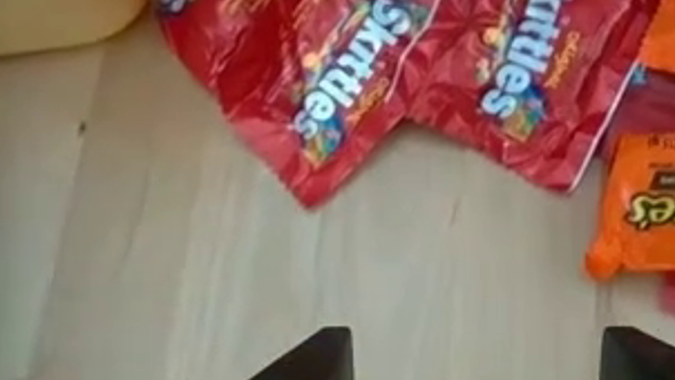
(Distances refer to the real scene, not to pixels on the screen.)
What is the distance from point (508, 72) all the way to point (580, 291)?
7.5 centimetres

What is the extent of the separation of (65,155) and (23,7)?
0.05 meters

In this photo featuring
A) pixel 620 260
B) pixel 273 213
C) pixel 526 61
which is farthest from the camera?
pixel 273 213

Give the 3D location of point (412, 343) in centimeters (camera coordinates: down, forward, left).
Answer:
(5.0, 23.2, -2.5)

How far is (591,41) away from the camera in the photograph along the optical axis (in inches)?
9.24

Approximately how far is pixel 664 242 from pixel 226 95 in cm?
15.8

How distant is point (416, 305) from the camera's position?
235mm

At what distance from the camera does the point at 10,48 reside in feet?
0.93

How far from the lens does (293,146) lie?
25.8 centimetres

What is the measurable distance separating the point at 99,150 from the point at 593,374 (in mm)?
191

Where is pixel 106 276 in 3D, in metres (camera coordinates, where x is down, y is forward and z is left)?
(0.030, 0.260, 0.080)

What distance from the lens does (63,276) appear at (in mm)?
263

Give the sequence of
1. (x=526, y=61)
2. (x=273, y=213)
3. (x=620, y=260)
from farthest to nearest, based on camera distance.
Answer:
(x=273, y=213)
(x=526, y=61)
(x=620, y=260)

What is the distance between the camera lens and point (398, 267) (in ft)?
0.79

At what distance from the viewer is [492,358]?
22.5 cm

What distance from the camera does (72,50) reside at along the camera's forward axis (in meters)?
0.29

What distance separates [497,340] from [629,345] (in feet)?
0.45

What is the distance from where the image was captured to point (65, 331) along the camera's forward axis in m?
0.26

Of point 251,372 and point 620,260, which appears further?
point 251,372

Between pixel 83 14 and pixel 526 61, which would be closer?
pixel 526 61

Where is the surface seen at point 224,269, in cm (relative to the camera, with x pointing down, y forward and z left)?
(2.8, 25.2, 3.8)

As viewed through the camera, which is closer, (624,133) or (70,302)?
(624,133)

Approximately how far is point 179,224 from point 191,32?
0.236ft
